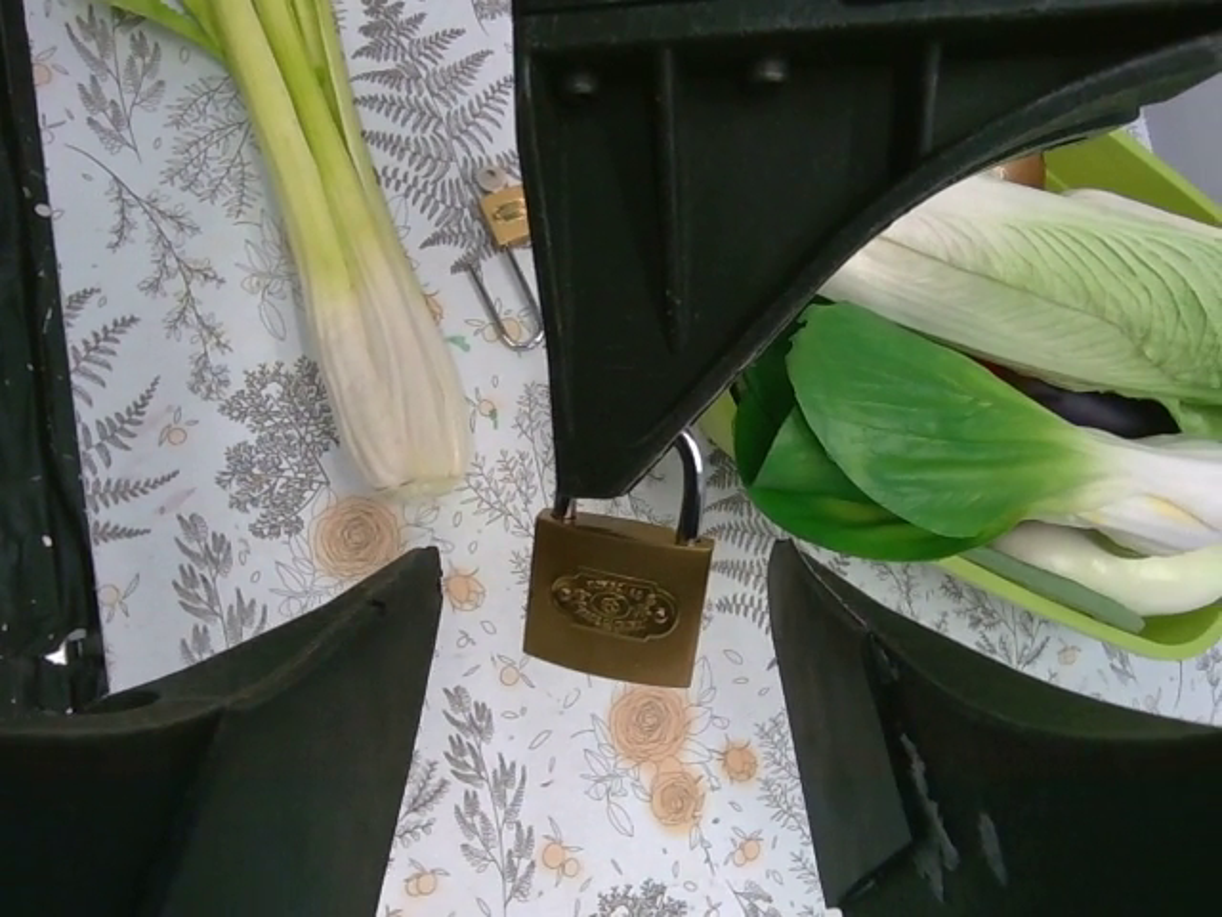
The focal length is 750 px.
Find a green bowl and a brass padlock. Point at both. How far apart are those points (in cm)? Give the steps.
Green bowl: at (1114, 163), depth ~ 43.5 cm
Brass padlock: at (617, 583), depth ~ 14.9 cm
Offset in the image plane ~ 35.6 cm
Depth offset = 43.5 - 14.9 = 28.6 cm
Distance = sqrt(offset in the image plane**2 + depth offset**2) = sqrt(35.6**2 + 28.6**2) = 45.7 cm
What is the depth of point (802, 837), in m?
0.401
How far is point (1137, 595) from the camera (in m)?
0.386
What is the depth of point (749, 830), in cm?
39.2
